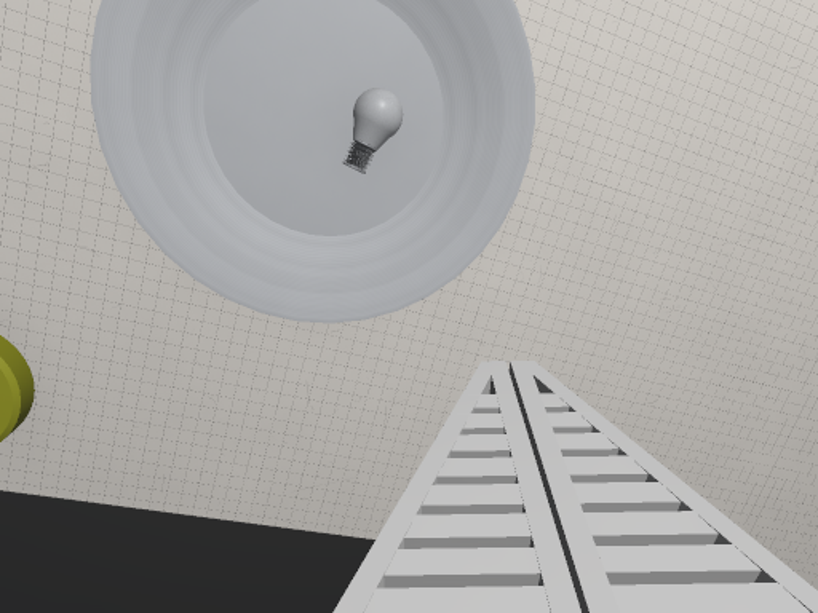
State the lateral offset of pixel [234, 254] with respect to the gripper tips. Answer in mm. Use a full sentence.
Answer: To line the gripper up with pixel [234, 254], it needs to move 130 mm left.
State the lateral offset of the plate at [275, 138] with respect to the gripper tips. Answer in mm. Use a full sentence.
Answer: To line the gripper up with the plate at [275, 138], it needs to move 101 mm left.
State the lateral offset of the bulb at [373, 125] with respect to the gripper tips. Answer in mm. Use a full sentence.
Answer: To line the gripper up with the bulb at [373, 125], it needs to move 38 mm left.
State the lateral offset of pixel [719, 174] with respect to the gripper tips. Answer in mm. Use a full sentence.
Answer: To line the gripper up with pixel [719, 174], it needs to move 218 mm right.
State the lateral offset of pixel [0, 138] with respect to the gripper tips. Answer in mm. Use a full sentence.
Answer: To line the gripper up with pixel [0, 138], it needs to move 259 mm left.
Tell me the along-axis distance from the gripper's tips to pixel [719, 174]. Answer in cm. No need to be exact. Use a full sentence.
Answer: The approach depth from the fingertips to pixel [719, 174] is about 30 cm.
